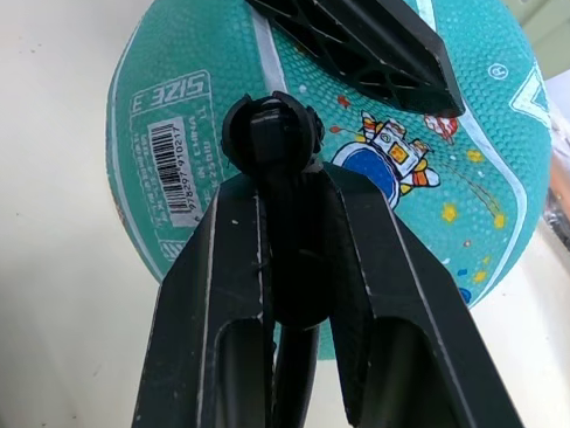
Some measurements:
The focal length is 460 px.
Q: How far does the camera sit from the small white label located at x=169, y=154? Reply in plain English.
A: The range from the camera to the small white label located at x=169, y=154 is 4.8 inches.
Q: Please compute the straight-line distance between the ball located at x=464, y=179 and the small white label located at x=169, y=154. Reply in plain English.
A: The distance separating the ball located at x=464, y=179 and the small white label located at x=169, y=154 is roughly 3.1 inches.
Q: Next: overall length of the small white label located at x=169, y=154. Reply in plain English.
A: Tip to tip, the small white label located at x=169, y=154 measures about 1.1 inches.
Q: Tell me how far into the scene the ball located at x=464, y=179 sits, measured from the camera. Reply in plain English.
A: The range from the camera to the ball located at x=464, y=179 is 4.8 inches.
